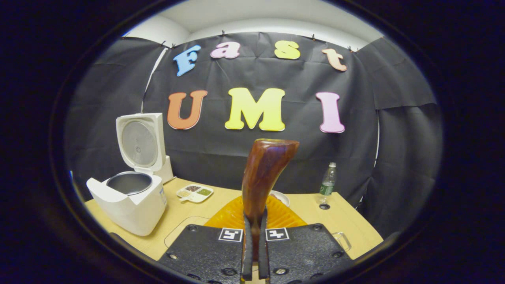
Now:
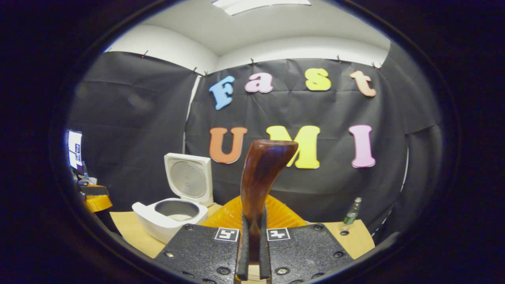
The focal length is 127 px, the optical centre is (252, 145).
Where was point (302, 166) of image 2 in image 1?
[266, 128]
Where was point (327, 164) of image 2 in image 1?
[293, 127]
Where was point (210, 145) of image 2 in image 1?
[167, 112]
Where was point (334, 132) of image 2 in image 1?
[300, 96]
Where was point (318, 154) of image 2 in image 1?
[283, 115]
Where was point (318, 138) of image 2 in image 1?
[283, 100]
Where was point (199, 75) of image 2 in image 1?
[166, 47]
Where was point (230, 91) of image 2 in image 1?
[194, 58]
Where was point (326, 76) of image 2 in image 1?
[297, 48]
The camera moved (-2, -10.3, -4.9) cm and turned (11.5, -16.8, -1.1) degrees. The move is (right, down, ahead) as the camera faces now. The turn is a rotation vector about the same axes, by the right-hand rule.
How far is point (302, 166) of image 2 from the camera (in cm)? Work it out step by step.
Same point in image 1: (266, 128)
Lens distortion: too large to triangulate
Depth by eye ≈ 71.1 cm
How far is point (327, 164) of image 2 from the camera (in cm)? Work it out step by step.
Same point in image 1: (293, 127)
Lens distortion: too large to triangulate
Depth by eye ≈ 64.9 cm
